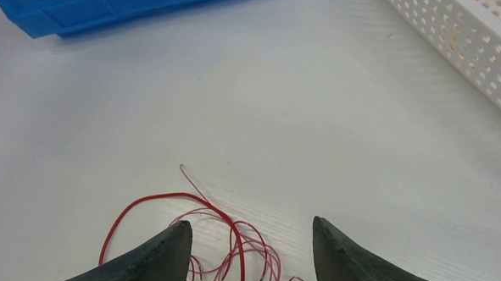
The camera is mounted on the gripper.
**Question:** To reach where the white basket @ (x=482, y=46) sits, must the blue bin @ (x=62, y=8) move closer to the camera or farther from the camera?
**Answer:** closer

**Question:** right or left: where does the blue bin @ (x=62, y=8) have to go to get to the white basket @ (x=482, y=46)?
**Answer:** right

